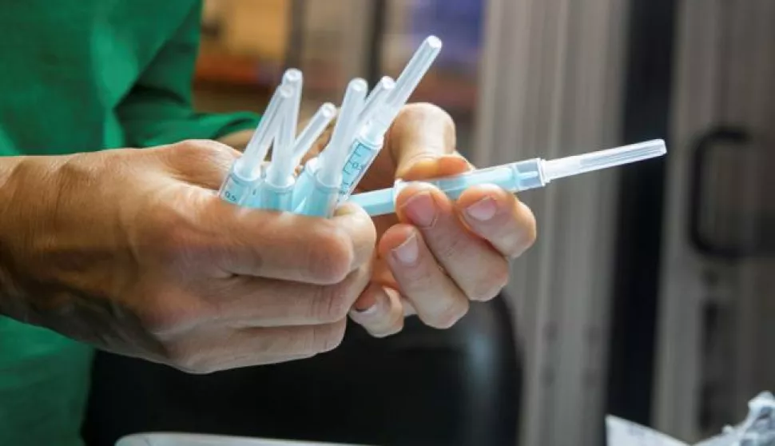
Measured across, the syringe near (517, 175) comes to 1 cm.
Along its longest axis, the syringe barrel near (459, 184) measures 7 cm.
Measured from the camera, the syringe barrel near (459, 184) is 50 cm away.
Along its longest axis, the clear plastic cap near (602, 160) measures 4 cm.
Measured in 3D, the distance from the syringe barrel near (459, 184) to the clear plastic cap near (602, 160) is 5 cm.
